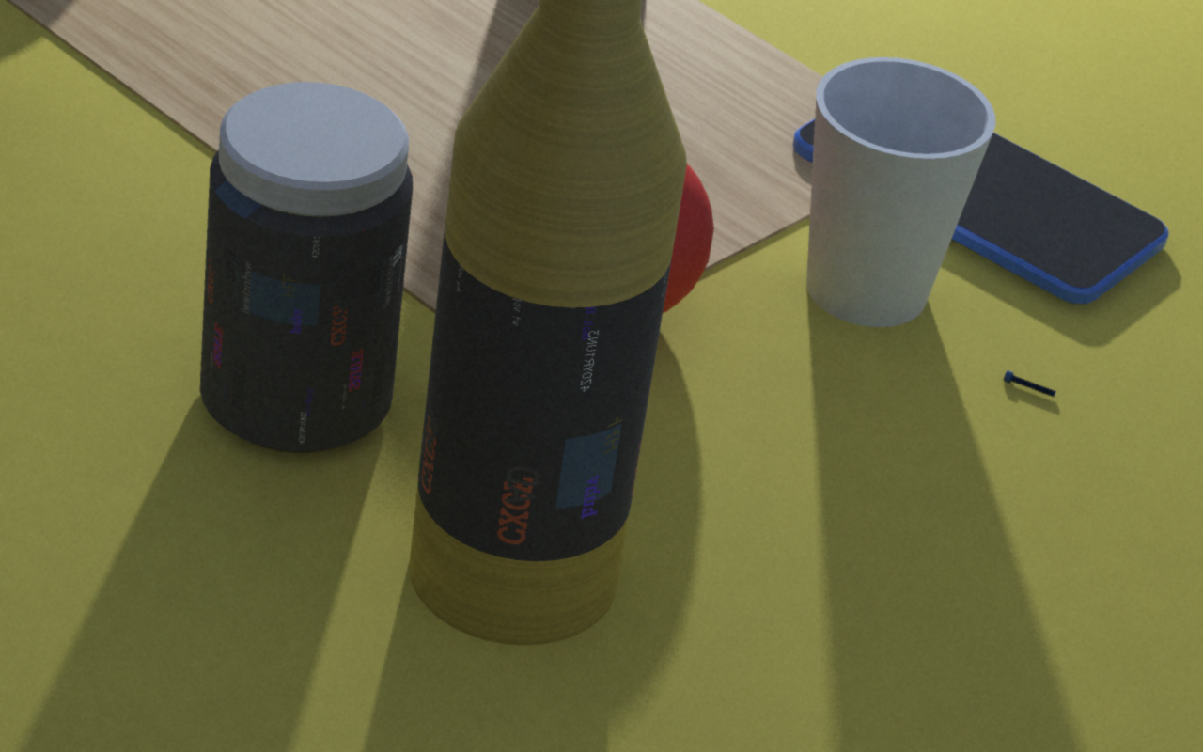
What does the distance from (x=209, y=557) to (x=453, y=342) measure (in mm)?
143

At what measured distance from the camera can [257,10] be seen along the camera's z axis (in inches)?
53.58

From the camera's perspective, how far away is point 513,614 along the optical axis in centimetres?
104.8

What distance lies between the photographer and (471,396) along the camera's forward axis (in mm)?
998

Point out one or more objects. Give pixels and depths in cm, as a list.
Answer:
- bolt (1027,383): 120.8 cm

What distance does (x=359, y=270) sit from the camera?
107.2 centimetres

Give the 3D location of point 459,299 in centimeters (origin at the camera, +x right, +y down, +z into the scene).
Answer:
(-4.7, -2.5, 98.3)

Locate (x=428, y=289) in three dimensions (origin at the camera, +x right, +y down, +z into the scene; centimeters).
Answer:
(-7.0, -3.5, 121.1)

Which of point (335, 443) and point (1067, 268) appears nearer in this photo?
point (335, 443)

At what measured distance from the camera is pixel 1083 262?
1267 millimetres

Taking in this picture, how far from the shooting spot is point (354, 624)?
105.5 cm

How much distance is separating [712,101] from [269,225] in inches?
13.50

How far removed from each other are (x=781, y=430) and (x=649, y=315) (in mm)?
194

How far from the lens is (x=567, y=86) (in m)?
0.932

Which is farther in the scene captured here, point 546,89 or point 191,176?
point 191,176

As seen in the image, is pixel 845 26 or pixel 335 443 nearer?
pixel 335 443

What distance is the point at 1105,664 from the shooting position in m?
1.086

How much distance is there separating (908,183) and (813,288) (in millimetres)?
80
